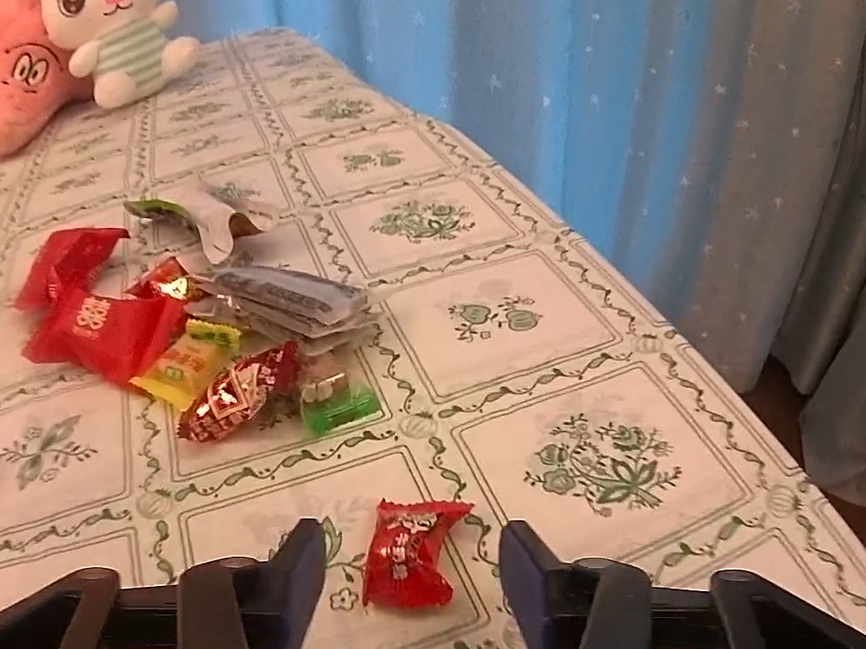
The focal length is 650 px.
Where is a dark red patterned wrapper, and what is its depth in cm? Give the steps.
Location: (241, 388)
Edge pixels: (184, 438), (296, 346)
Apparent size = √((296 − 184)² + (438 − 346)²) = 145 px
Actual size ≈ 5.5 cm
Depth = focal length × actual size ÷ apparent size = 650 × 5.5 ÷ 145 = 24.7 cm
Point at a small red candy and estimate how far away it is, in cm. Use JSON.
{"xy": [73, 256], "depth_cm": 30.5}
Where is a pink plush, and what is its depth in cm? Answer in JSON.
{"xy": [21, 77], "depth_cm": 49.8}
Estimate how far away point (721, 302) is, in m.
1.130
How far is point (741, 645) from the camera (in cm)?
6.6
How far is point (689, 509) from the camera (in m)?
0.201
